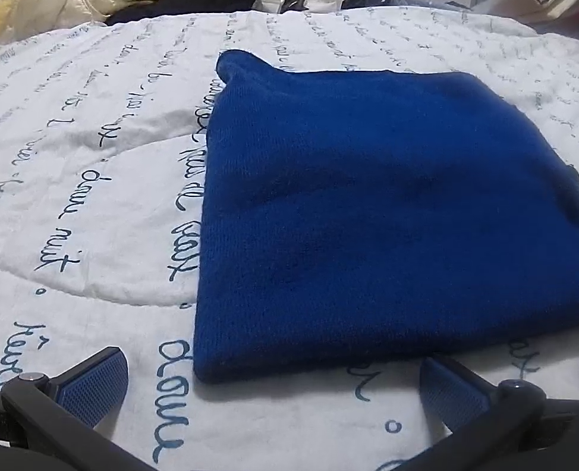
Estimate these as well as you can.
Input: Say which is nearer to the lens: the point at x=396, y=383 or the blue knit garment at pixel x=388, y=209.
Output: point at x=396, y=383
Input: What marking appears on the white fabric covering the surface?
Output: The white fabric is printed with lines of dark, cursive-style handwriting.
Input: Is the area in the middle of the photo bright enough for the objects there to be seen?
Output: Yes, the lighting is sufficient for the objects in the middle of the photo to be seen.
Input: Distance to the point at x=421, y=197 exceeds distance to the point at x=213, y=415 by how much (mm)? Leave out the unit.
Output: 62
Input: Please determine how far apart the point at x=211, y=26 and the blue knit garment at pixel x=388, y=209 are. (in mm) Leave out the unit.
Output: 531
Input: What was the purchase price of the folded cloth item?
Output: The photo cannot tell that.
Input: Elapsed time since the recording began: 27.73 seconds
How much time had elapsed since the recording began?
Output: The elapsed time since the recording began was 27.73 seconds.
